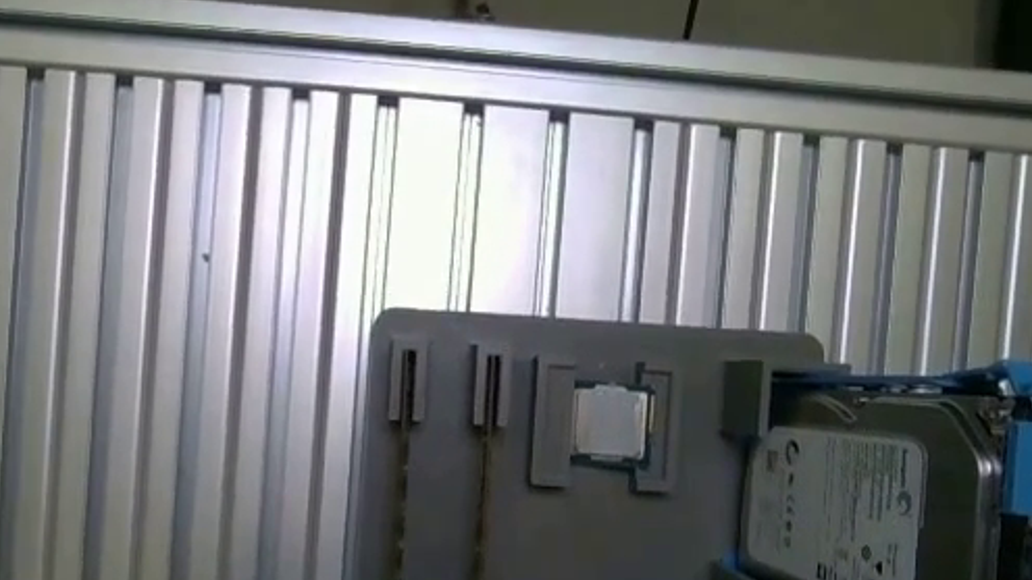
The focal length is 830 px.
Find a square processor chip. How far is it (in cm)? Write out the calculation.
Position in the image: (610, 423)
Opposite edges: (607, 462), (613, 383)
Size in pixels = √((613 − 607)² + (462 − 383)²) = 79 px
Real size ≈ 3.5 cm
Depth = focal length × real size / size in pixels = 830 × 3.5 / 79 = 36.8 cm
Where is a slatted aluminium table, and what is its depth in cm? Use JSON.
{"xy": [119, 418], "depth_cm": 37.1}
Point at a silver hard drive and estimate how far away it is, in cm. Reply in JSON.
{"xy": [866, 531], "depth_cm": 28.0}
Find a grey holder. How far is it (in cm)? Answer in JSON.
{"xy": [616, 562], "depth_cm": 37.2}
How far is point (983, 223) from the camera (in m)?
0.381
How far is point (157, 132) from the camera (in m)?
0.368
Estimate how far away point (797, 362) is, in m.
0.373
